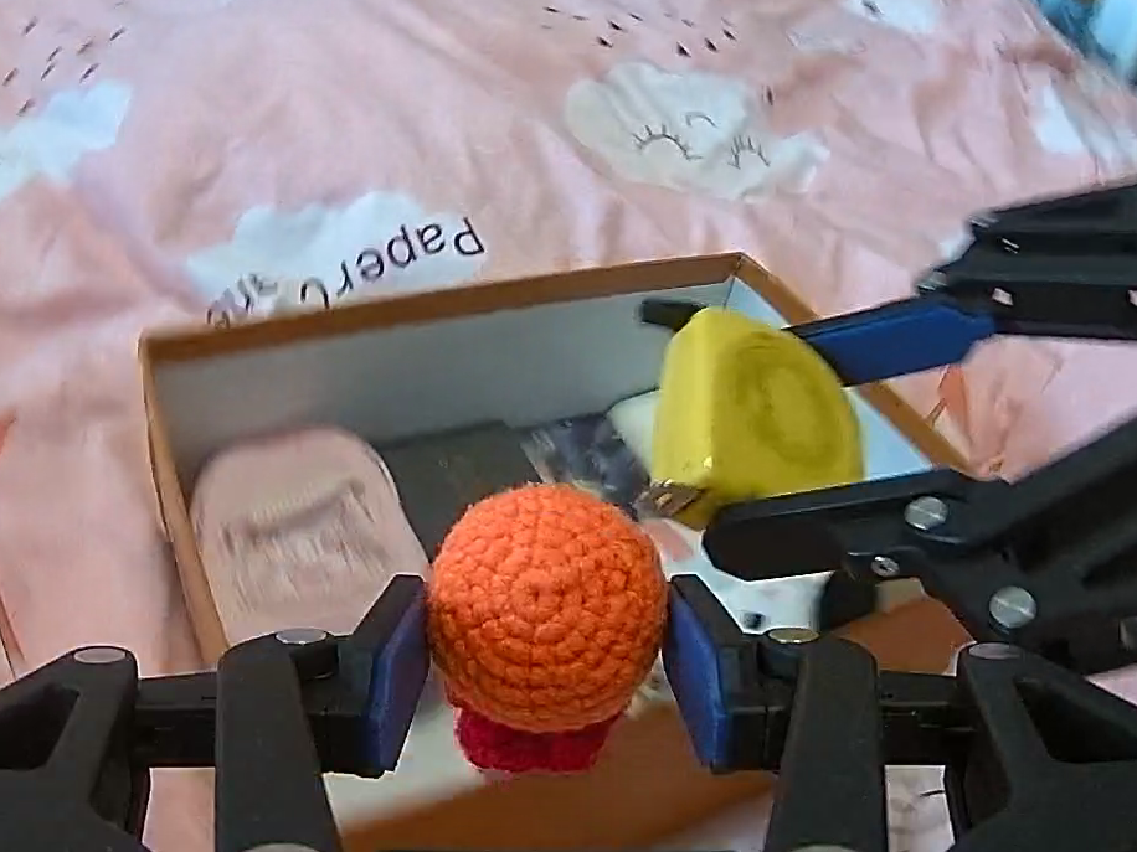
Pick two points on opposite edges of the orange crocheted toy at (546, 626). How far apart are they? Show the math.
Actual size ≈ 4.8 cm
Opposite edges: (544, 485), (550, 774)
Apparent size = √((550 − 544)² + (774 − 485)²) = 289 px
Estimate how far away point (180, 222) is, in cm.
49.9
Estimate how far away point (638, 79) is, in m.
0.71
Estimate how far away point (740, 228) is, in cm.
58.2
